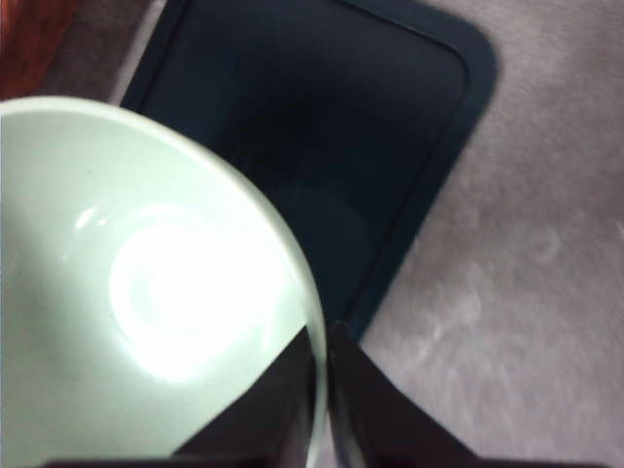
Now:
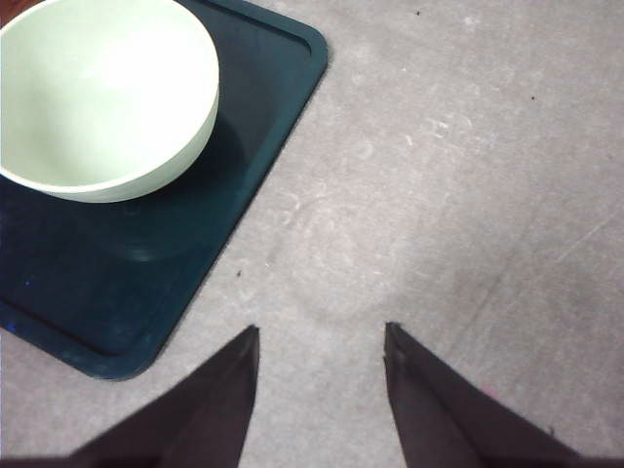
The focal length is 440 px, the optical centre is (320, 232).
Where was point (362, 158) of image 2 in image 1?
[540, 259]
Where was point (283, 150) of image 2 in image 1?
[417, 242]
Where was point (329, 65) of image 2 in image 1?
[496, 87]
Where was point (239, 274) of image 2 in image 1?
hidden
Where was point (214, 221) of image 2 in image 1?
hidden
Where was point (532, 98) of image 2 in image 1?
out of view
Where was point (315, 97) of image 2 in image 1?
[469, 152]
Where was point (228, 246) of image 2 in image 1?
hidden
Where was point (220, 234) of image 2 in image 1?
hidden
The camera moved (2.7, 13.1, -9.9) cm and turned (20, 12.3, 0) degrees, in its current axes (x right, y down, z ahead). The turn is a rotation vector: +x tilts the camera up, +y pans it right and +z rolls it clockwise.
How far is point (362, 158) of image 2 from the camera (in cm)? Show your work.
In image 1: (540, 259)
Lens distortion: small
Without the rotation = (540, 259) rotated by (-20, -12.3, 0) degrees = (444, 415)
Parallax in y = 415 - 158 = 257 px
Pixels from centre = 415 - 232 = 183 px
Depth = (focal length * move down - pixels from centre * move ahead) / parallax = (440 * 13.1 - 183 * (-9.9)) / 257 = (5764 - (-1811.7)) / 257 = 7575.7 / 257 = 29.5 cm
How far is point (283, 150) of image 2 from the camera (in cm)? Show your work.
In image 1: (417, 242)
Lens distortion: small
Without the rotation = (417, 242) rotated by (-20, -12.3, 0) degrees = (323, 402)
Parallax in y = 402 - 150 = 252 px
Pixels from centre = 402 - 232 = 170 px
Depth = (focal length * move down - pixels from centre * move ahead) / parallax = (440 * 13.1 - 170 * (-9.9)) / 252 = (5764 - (-1683)) / 252 = 7447 / 252 = 29.6 cm
